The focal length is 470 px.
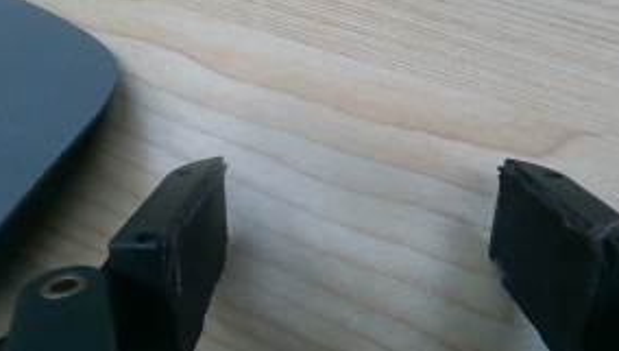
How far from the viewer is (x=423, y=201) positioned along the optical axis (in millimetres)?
118

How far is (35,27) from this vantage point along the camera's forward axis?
13.3 centimetres

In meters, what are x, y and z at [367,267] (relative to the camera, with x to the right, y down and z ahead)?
(0.013, 0.021, 0.110)

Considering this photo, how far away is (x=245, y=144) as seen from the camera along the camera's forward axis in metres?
0.126

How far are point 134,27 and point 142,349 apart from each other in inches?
4.28

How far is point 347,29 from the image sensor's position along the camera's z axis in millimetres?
145

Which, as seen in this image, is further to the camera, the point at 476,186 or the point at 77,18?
the point at 77,18

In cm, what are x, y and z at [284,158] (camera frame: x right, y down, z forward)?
(-0.6, -0.5, 12.4)

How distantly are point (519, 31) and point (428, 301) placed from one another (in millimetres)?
91

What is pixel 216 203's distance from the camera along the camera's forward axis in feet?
0.285

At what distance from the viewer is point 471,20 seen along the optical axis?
14.7cm

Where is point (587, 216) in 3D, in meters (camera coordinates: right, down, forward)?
(0.041, 0.006, 0.070)

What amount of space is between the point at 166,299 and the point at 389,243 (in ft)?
0.199

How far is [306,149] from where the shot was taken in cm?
12.5

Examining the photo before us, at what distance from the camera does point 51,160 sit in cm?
10.4

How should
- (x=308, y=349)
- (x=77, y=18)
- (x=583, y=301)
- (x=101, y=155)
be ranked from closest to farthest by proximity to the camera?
(x=583, y=301) < (x=308, y=349) < (x=101, y=155) < (x=77, y=18)

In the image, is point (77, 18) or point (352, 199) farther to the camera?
point (77, 18)

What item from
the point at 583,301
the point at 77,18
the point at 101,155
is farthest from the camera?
the point at 77,18

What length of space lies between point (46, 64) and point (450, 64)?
0.366 ft

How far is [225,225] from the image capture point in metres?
0.110

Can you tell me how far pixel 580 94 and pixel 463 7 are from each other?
4.5 centimetres

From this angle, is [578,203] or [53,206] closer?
[578,203]

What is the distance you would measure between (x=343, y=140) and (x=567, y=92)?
0.067 meters
